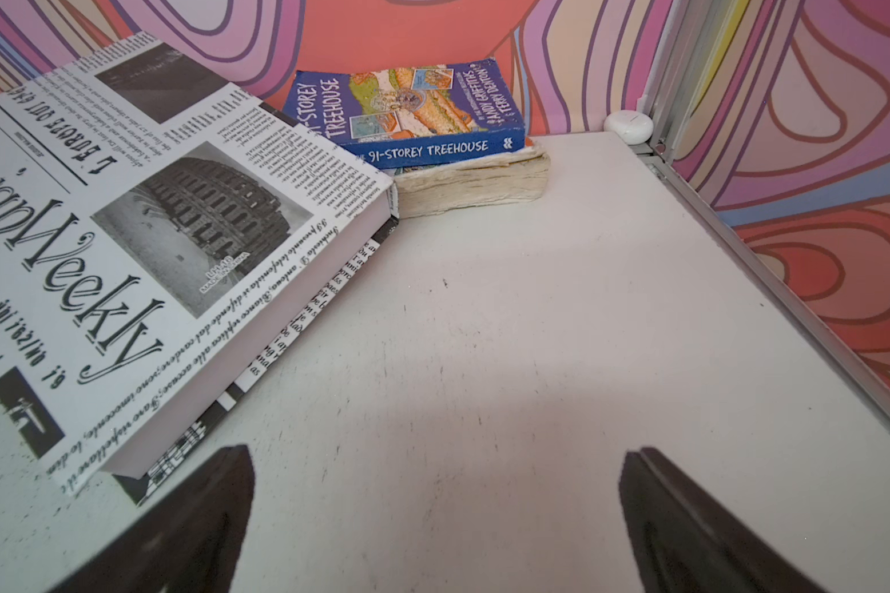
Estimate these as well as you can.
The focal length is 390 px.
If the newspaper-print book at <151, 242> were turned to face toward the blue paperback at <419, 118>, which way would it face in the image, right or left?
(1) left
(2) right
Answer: (2) right
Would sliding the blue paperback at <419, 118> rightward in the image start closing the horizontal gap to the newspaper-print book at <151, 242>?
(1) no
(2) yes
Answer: (1) no
